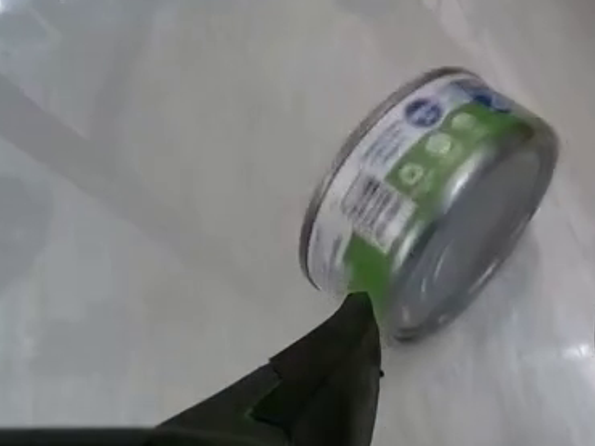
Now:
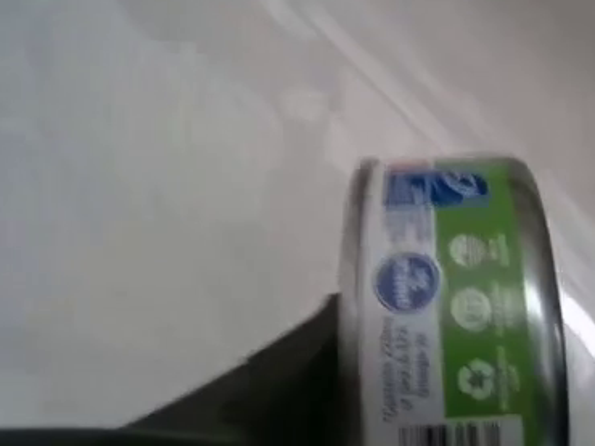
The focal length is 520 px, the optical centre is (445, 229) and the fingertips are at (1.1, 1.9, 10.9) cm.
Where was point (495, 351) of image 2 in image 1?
[430, 168]
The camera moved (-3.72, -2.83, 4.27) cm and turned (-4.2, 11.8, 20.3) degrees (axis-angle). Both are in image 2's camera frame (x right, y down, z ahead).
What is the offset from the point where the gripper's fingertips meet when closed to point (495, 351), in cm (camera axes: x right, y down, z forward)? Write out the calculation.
In image 1: (430, 168)
Lens distortion: small
Corrected for the turn = (430, 168) rotated by (4.2, -11.8, -20.3) degrees = (294, 156)
Shift in x = 294 − 495 = -201 px
Pixels from centre = 294 − 445 = -151 px
Depth = (focal length × move right − pixels from centre × move ahead) / shift = (520 × (-3.72) − (-151) × 4.27) / (-201) = (-1934.4 − (-644.77)) / (-201) = -1289.63 / (-201) = 6.4 cm
Right of the camera = (x − centre x) × depth / focal length = (495 − 445) × 6.4 / 520 = 0.6 cm
Down from the camera = (y − centre y) × depth / focal length = (351 − 229) × 6.4 / 520 = 1.5 cm
From the fingertips = (right, down, depth) − fingertips = (0.6, 1.5, 6.4) − (1.1, 1.9, 10.9) = (-0.5, -0.4, -4.5) cm
Between the fingers? no
